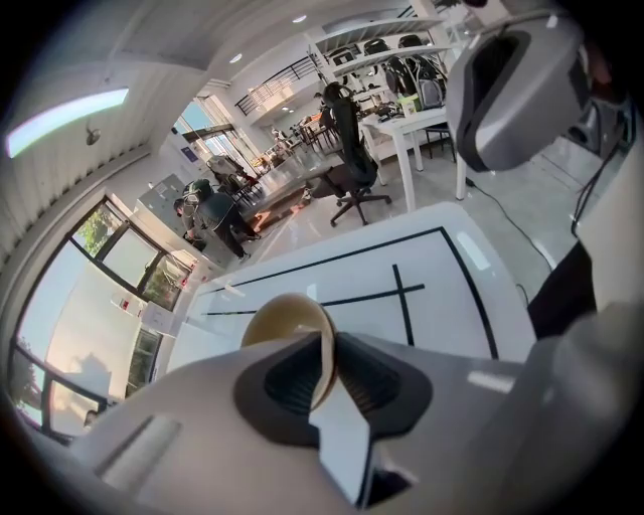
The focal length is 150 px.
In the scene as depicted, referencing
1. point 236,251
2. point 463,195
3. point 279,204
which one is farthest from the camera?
point 279,204

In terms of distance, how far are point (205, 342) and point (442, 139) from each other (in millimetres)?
3057

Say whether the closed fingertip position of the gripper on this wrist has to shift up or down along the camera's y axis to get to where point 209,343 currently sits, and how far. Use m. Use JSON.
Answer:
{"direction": "down", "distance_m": 0.145}

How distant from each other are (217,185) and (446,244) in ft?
14.515

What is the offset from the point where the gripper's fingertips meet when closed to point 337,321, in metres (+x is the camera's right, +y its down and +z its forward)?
(0.006, 0.027, 0.072)

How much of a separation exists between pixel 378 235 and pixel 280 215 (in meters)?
2.498

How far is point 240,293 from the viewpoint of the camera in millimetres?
317

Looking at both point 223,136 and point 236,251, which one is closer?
point 236,251

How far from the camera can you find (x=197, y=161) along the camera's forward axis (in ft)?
8.963

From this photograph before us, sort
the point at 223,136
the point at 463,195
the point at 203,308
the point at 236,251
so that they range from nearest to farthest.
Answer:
the point at 203,308 → the point at 463,195 → the point at 236,251 → the point at 223,136

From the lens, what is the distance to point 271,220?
2.545 metres

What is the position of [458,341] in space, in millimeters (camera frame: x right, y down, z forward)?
(127, 82, 108)

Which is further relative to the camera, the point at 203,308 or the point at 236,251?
the point at 236,251

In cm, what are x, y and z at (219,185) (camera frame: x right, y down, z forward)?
(-265.9, -178.4, 312.2)

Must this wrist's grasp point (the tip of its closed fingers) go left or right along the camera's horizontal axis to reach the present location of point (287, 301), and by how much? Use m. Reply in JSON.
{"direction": "left", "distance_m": 0.051}

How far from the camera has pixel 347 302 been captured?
0.190 m

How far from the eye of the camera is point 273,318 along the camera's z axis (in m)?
0.160

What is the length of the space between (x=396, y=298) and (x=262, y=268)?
0.936 feet

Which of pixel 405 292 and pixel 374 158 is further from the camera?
pixel 374 158

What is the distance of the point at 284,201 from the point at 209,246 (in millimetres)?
1573

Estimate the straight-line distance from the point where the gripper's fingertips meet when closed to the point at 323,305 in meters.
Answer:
0.096

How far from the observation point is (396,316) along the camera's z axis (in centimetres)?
15.3

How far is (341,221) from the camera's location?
1.699 meters

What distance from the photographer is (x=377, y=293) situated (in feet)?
0.586

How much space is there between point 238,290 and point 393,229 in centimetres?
35.2

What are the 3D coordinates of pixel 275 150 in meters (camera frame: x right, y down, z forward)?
(-2.053, -4.261, 5.157)

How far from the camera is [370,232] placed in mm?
239
